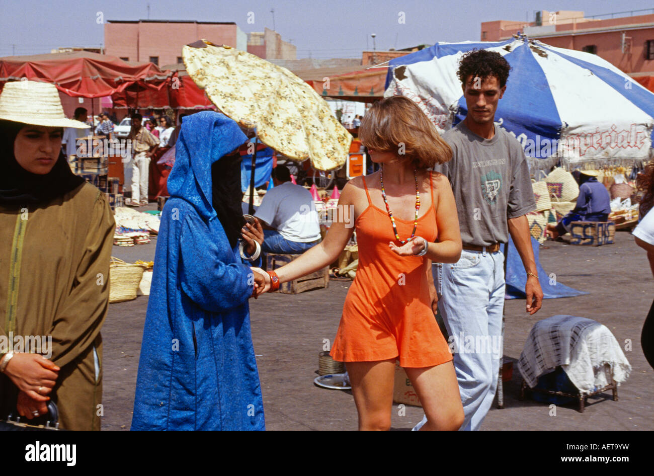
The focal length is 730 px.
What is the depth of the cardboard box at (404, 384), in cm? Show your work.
Edges: (397, 361), (419, 407)
Physical size ≈ 37.4 cm
Size in pixels = √((419 − 397)² + (407 − 361)²) = 51 px
Distance from the camera = focal length × physical size / size in pixels = 730 × 37.4 / 51 = 535.3 cm
